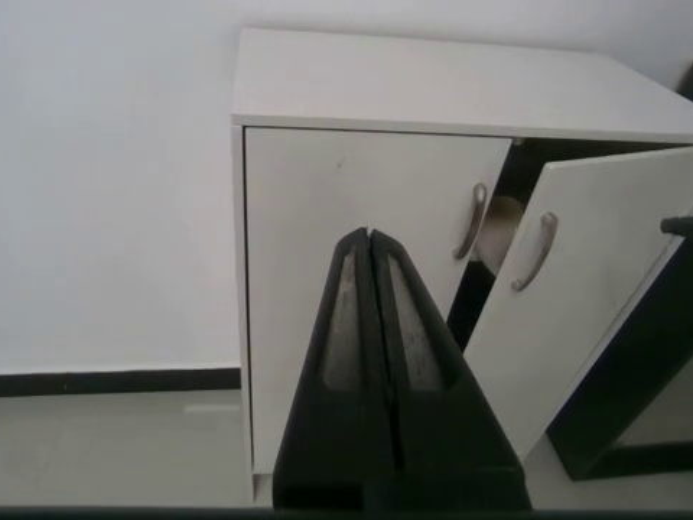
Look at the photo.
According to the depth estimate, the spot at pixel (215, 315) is eight hundred twenty-two millimetres from the camera.
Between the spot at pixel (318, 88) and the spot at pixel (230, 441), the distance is seven hundred millimetres.
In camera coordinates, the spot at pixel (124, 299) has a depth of seven hundred seventy millimetres.
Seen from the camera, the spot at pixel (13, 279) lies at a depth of seven hundred fifteen millimetres.
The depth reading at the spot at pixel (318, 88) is four hundred one millimetres.
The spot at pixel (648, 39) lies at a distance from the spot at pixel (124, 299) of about eight hundred fifty-two millimetres.
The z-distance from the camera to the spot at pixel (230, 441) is eight hundred seventy millimetres.
